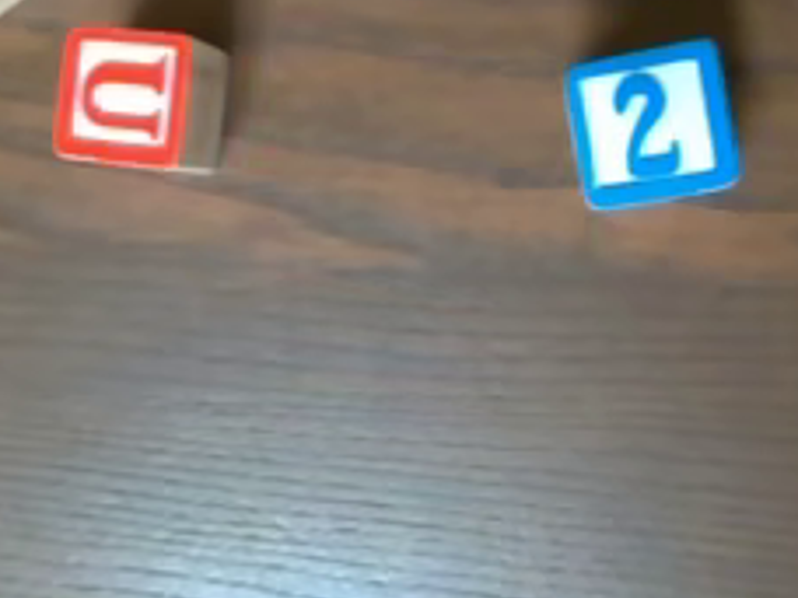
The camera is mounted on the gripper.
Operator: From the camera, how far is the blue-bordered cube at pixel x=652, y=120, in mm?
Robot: Somewhere near 227 millimeters.
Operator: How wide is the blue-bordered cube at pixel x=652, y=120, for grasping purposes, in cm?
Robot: roughly 3.0 centimeters
